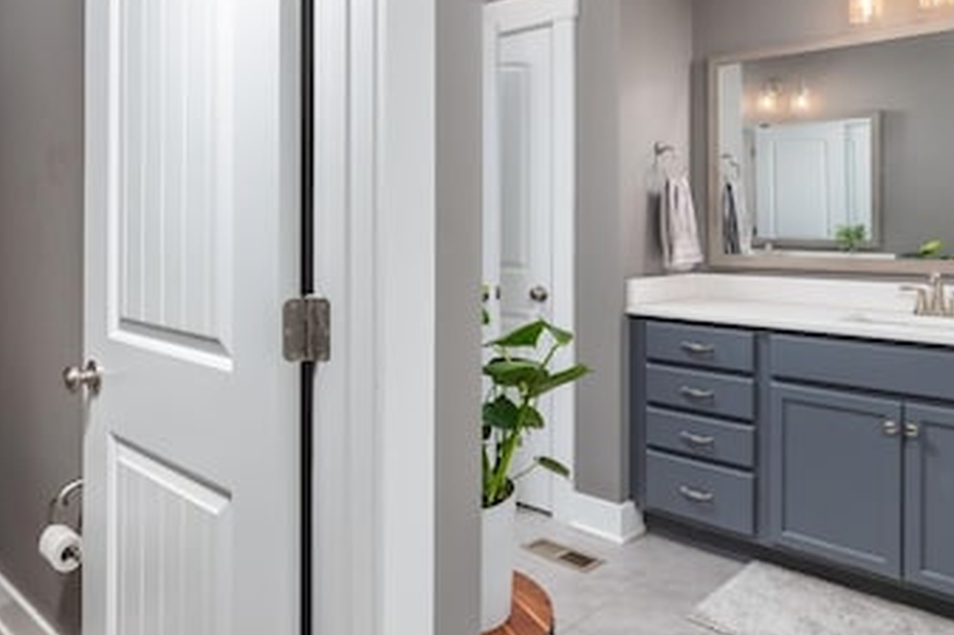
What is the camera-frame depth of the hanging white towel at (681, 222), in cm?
301.6
